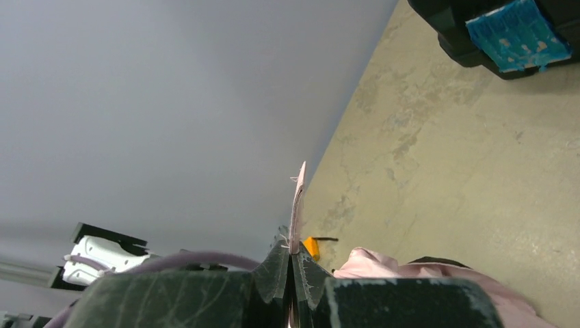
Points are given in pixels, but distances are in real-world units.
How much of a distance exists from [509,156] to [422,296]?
428mm

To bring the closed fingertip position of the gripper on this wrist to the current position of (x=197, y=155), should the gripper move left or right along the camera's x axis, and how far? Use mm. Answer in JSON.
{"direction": "left", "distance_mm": 244}

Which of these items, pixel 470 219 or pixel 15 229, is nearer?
pixel 470 219

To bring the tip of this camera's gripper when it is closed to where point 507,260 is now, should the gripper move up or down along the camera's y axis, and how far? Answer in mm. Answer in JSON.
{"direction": "down", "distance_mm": 69}

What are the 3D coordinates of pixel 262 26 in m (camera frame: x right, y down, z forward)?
(-0.079, -0.341, 0.711)

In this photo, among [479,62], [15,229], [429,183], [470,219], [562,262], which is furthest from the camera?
[15,229]

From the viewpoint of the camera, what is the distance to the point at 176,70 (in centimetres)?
68.0

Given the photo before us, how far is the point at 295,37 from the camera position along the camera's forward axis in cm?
74.1

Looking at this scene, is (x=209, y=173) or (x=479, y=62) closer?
(x=479, y=62)

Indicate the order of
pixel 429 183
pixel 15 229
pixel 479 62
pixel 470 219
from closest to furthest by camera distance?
1. pixel 479 62
2. pixel 470 219
3. pixel 429 183
4. pixel 15 229

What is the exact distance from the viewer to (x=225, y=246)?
2.750ft

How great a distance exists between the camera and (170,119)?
0.70 m

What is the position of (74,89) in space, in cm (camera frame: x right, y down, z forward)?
(-47.2, -16.9, 62.8)

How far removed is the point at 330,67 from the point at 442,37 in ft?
1.48

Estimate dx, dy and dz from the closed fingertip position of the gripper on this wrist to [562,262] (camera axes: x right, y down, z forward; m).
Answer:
(0.266, 0.057, 0.143)

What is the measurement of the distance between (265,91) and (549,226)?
24.34 inches

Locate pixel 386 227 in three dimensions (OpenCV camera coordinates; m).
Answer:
(0.159, 0.104, 0.513)

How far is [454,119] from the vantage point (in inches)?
18.51

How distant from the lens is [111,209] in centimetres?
71.6

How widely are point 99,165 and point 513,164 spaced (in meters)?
0.79

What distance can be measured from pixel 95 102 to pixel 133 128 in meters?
0.09

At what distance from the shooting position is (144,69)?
2.162 feet

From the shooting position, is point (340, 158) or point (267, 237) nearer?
point (340, 158)

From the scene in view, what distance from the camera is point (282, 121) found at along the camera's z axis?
78.8 centimetres

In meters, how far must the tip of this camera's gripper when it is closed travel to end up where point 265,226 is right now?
0.73

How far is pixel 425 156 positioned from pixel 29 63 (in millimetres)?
786

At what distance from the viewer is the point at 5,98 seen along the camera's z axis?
598 mm
